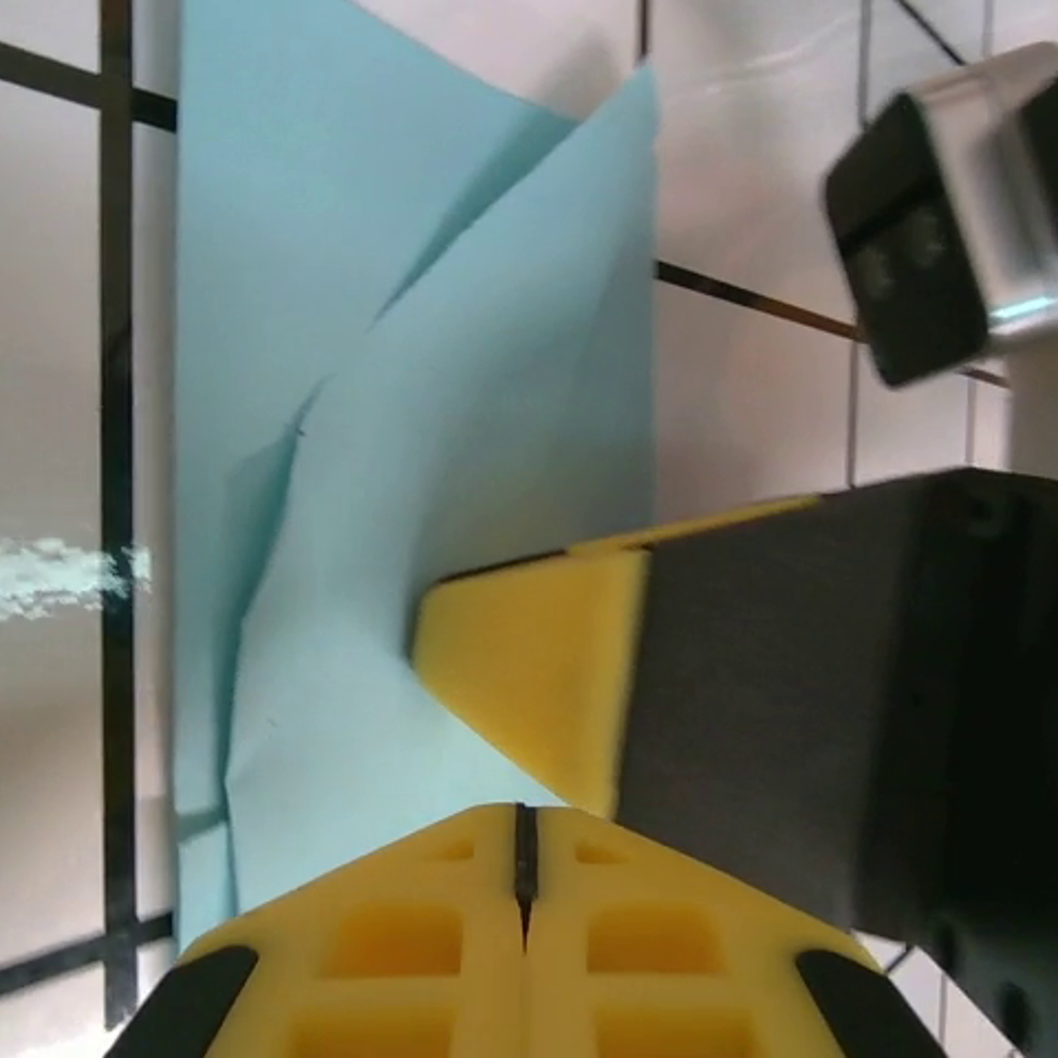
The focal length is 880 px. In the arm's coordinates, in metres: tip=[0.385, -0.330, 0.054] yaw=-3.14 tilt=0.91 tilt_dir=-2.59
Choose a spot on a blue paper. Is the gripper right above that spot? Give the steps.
Blue paper: at (413, 373)
Going straight down, the gripper lands at: (304, 769)
Error right in the picture ≈ 0.019 m
Error up in the picture ≈ 0.058 m
Picture right, in the arm's axes = (cos(yaw), sin(yaw)) = (cos(-3.14), sin(-3.14)) = (-1.000, -0.002)
Picture up, in the arm's axes = (-sin(yaw), cos(yaw)) = (0.002, -1.000)
Move = error right * picture right + error up * picture up = 0.019 * (-1.000, -0.002) + 0.058 * (0.002, -1.000) = (-0.019, -0.058) m
Goal = tip + move = (0.385, -0.330) + (-0.019, -0.058) = (0.366, -0.388) m
Length of the move = sqrt((-0.019)^2 + (-0.058)^2) = 0.061 m
Lined up (within 0.02 m)? 0.061 >= 0.02, so no
